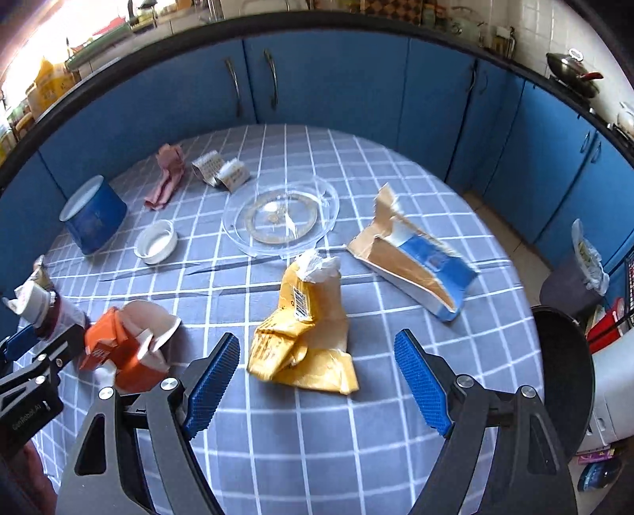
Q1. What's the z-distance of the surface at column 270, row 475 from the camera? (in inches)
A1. 3.6 inches

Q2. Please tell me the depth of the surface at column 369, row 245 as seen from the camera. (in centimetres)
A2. 16.2 centimetres

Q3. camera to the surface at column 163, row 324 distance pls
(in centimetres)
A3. 13.1 centimetres

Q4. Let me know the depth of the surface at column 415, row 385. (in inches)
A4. 3.4 inches

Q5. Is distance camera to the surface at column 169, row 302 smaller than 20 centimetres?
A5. Yes

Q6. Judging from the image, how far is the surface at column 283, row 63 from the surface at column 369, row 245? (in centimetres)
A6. 37.1 centimetres

